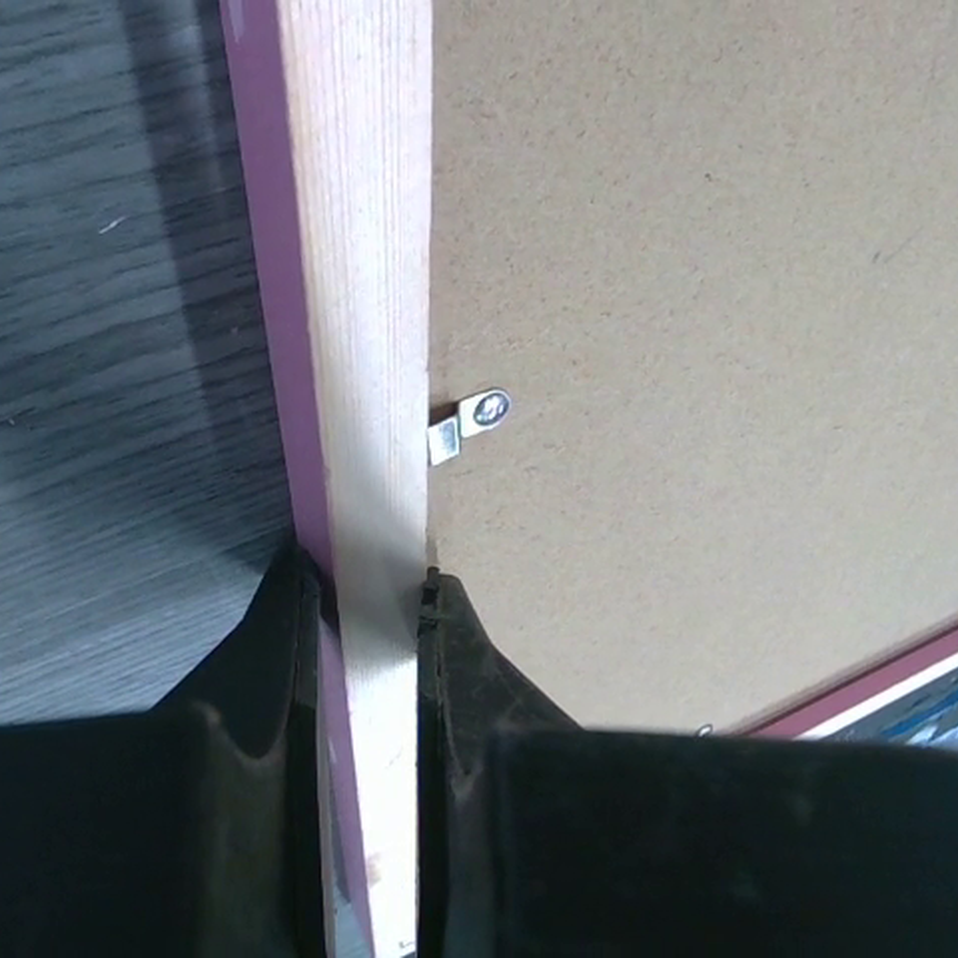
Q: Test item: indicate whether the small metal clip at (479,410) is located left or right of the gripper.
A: right
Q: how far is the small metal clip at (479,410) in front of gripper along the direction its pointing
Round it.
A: 2 centimetres
